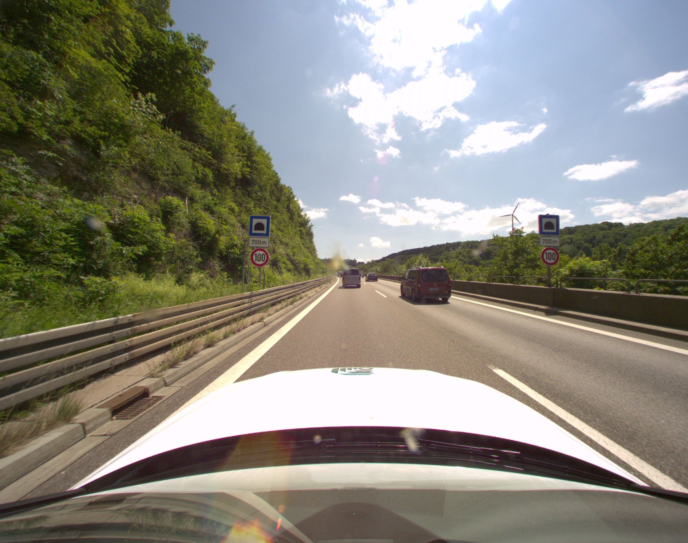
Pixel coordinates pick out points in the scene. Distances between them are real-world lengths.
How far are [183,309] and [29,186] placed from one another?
534 cm

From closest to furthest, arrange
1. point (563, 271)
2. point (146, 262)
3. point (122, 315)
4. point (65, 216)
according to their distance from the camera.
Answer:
1. point (122, 315)
2. point (65, 216)
3. point (146, 262)
4. point (563, 271)

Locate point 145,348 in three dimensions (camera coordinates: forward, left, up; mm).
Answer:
(4001, 3156, -1205)

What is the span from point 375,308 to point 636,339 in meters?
7.37

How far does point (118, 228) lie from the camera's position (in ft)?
27.2

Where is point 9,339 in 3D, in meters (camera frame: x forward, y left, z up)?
(2.39, 3.15, -0.64)

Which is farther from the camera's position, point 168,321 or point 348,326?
point 348,326

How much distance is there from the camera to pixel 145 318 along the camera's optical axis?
400cm

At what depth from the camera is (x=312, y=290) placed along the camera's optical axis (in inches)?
793

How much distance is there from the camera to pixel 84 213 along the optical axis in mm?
6624

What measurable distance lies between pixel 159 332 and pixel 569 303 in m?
11.9

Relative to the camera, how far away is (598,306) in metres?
8.00

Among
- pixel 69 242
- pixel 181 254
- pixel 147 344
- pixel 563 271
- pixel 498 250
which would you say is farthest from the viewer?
pixel 498 250

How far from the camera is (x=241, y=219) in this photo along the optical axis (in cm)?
2269

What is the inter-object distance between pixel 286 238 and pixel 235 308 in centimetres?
2541

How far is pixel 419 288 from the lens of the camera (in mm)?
12338

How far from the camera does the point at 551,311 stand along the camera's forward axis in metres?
8.95

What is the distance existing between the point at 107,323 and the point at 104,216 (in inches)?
206

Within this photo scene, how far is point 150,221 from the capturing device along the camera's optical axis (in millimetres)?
8630

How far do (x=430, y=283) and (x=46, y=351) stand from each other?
11.8 m

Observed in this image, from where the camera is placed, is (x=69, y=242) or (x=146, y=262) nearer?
(x=69, y=242)

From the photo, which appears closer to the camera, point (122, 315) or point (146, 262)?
point (122, 315)

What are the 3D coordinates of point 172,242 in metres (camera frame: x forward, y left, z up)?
(8.97, 6.13, 0.95)
